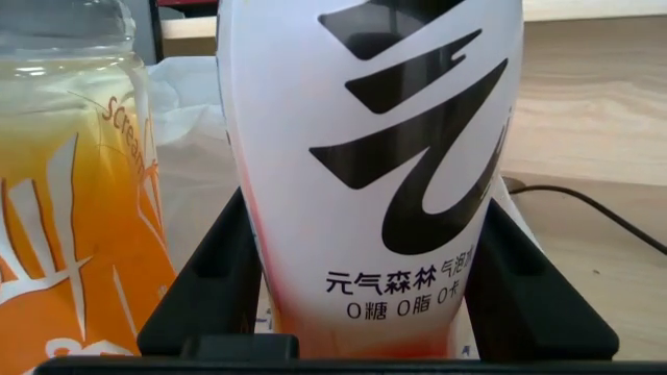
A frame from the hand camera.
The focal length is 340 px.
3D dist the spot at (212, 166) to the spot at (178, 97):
4 cm
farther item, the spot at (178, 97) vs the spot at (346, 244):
The spot at (178, 97)
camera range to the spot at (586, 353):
6 cm
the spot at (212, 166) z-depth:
18 cm
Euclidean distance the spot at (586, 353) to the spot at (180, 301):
8 cm
